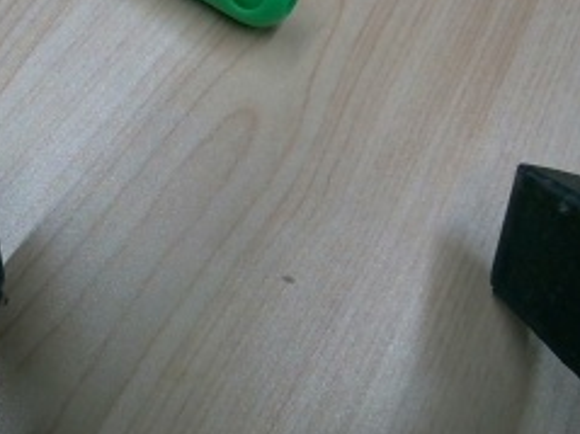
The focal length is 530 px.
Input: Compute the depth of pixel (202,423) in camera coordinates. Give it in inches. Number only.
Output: 3.4
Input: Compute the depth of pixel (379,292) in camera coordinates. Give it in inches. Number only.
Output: 3.9
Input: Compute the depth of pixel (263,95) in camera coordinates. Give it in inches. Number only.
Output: 4.4
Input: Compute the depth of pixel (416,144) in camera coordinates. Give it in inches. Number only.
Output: 4.4
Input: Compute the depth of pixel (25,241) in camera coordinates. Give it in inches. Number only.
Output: 3.6
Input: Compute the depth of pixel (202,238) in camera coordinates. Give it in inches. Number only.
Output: 3.9
